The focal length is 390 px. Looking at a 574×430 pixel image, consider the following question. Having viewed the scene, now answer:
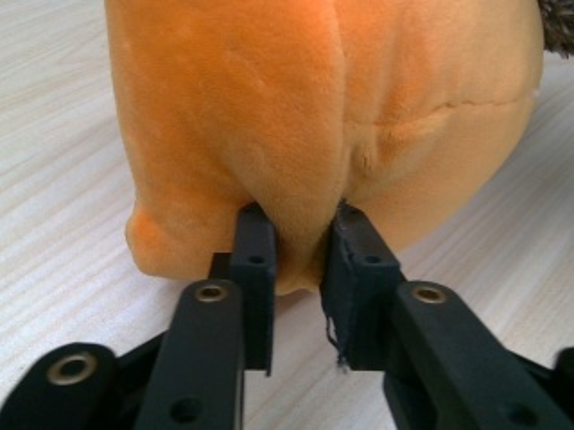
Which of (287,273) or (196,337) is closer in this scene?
(196,337)

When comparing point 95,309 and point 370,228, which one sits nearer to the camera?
point 370,228

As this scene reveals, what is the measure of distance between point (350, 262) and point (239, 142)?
0.119 feet

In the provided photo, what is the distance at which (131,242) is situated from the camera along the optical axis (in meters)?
0.11

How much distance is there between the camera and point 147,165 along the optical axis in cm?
8.9

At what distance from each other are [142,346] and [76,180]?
126 millimetres

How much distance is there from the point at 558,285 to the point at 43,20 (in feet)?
1.00

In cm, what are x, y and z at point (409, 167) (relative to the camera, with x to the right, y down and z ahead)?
(3.4, -1.3, 11.1)

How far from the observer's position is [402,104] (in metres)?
0.10

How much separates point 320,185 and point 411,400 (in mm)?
44

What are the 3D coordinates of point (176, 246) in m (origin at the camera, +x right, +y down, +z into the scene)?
(-0.029, 0.008, 0.100)

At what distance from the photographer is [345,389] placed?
133 millimetres

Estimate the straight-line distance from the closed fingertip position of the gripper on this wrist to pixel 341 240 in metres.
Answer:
0.03

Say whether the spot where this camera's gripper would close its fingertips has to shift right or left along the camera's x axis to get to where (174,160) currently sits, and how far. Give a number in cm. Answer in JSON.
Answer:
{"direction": "left", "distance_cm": 2.9}

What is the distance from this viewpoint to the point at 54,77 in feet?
0.66

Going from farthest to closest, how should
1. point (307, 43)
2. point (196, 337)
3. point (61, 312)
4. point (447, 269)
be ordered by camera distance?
1. point (447, 269)
2. point (61, 312)
3. point (307, 43)
4. point (196, 337)

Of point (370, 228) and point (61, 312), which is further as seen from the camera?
point (61, 312)

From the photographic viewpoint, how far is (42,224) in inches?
6.09

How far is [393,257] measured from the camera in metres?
0.08

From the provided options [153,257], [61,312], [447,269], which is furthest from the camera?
[447,269]

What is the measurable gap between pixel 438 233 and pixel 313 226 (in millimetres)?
98

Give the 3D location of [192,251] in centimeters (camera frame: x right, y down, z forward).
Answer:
(-2.5, 1.0, 10.1)

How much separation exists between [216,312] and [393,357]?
0.118 ft

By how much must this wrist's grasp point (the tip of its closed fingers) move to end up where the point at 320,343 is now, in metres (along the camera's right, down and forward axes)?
(0.009, 0.039, 0.027)

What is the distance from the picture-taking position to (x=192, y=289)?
72 millimetres

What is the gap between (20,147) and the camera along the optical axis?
17.5 centimetres

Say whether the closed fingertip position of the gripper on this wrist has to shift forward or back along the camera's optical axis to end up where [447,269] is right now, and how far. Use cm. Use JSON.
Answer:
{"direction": "forward", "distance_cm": 4.7}
